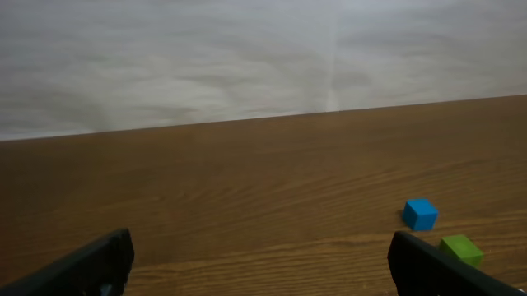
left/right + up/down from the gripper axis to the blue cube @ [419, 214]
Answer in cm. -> Go 18.0 cm to the right and 13.6 cm down.
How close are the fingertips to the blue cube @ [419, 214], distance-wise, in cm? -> That's about 29.4 cm.
